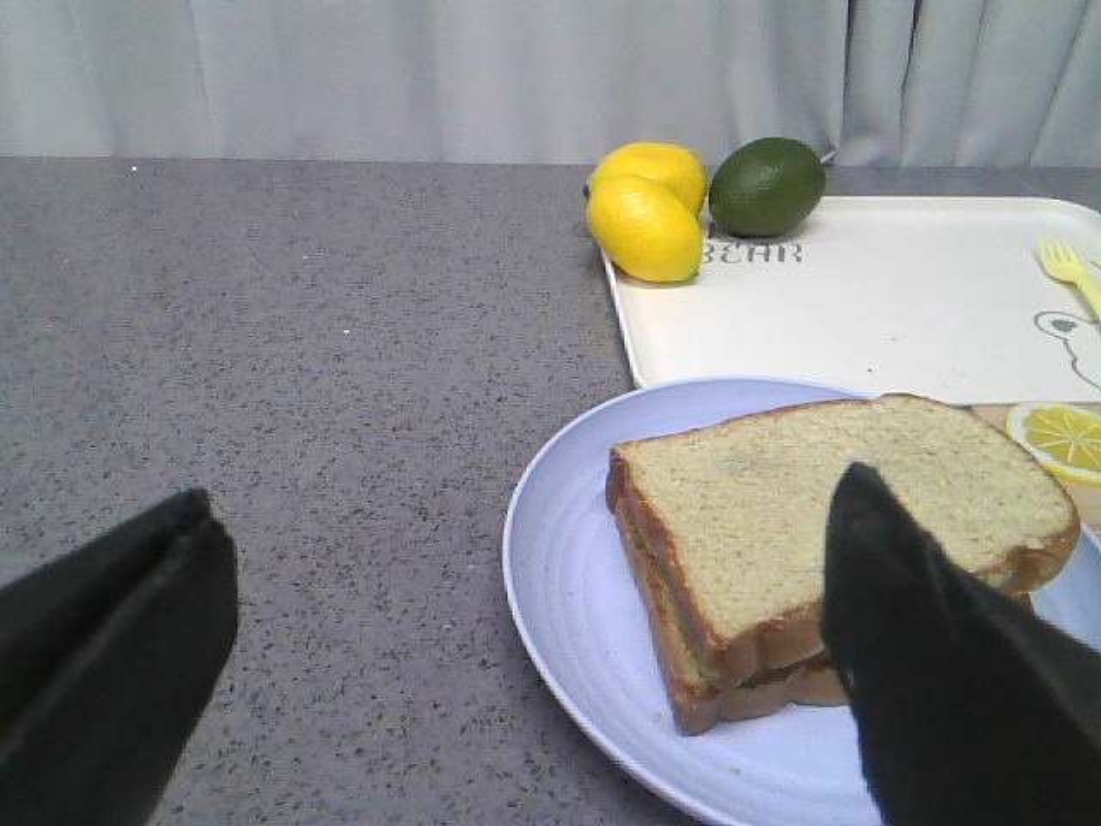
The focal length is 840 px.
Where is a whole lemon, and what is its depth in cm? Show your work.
Location: (640, 222)
Opposite edges: (598, 182), (692, 276)
Apparent size = √((692 - 598)² + (276 - 182)²) = 133 px
True size ≈ 8.4 cm
Distance = focal length · true size / apparent size = 840 · 8.4 / 133 = 53.1 cm
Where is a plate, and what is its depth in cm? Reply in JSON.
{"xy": [781, 770], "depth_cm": 26.9}
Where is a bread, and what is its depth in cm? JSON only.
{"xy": [719, 506], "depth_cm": 30.2}
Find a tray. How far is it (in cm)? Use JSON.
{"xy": [922, 296], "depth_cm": 53.6}
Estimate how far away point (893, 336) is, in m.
0.495
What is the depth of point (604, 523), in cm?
35.6
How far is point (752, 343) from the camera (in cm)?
48.6
